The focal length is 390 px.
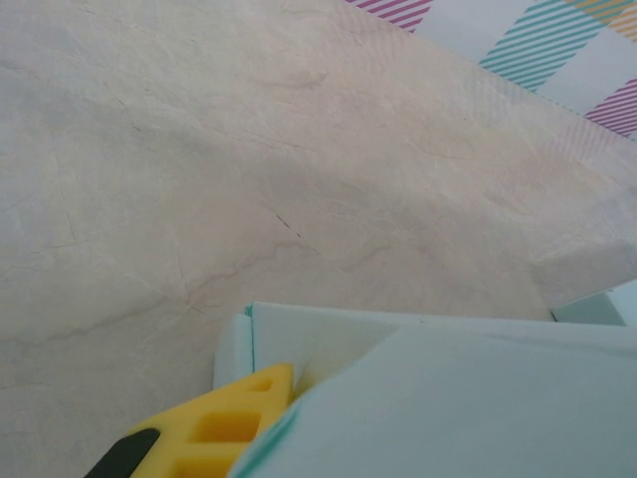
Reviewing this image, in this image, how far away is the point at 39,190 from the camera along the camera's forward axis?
0.559 feet

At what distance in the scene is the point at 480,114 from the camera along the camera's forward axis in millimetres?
363

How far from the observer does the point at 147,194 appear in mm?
191

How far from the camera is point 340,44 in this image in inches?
12.68

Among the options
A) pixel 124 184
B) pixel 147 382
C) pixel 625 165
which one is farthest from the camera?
pixel 625 165

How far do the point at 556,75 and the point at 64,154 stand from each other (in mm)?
496

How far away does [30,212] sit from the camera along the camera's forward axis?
0.165 metres

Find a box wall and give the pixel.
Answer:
[328,344]

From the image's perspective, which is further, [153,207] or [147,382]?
[153,207]

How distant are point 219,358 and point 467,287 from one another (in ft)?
0.542

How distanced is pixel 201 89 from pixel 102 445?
19.2 centimetres

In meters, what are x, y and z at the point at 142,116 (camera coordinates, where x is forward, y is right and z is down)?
(0.210, -0.092, -0.067)

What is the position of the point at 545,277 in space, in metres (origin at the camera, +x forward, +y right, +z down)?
(0.291, 0.175, 0.028)

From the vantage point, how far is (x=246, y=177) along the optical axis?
0.220 meters

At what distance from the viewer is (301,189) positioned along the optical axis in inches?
9.14

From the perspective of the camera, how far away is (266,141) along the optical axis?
0.782 ft

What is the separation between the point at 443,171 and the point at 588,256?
0.503 ft

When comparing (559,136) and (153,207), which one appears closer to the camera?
(153,207)
